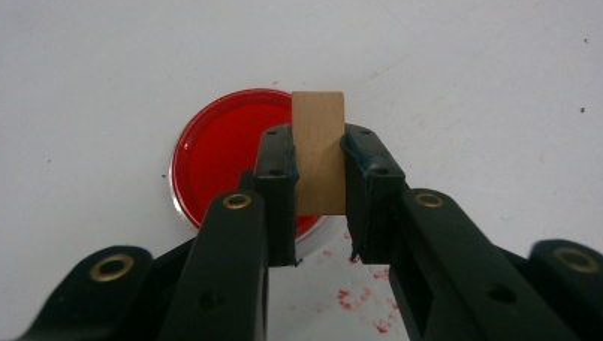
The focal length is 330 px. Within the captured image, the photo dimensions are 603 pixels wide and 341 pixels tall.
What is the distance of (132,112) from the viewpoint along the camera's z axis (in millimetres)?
170

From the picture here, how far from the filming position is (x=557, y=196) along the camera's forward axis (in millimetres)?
154

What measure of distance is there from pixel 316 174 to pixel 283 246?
0.089 ft

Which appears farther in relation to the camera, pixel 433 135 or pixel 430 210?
pixel 433 135

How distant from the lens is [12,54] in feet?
0.60

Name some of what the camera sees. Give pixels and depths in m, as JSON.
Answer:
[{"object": "small tan wooden block", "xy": [319, 147], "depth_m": 0.103}]

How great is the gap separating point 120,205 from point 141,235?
19 millimetres

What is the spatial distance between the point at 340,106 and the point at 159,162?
0.10 metres

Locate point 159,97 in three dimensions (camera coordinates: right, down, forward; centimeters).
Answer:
(-7.6, -3.9, 17.3)

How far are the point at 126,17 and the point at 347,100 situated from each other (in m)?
0.14

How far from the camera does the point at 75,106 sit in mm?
172

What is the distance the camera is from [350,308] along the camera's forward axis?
0.455 feet

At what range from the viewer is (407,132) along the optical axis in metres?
0.17

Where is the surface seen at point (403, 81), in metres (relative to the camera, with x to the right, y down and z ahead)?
(0.055, -0.048, 0.175)

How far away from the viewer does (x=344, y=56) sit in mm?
180

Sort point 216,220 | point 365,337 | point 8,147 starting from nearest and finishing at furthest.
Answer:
point 216,220 < point 365,337 < point 8,147

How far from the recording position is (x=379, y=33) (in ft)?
0.61

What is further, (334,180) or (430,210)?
(334,180)
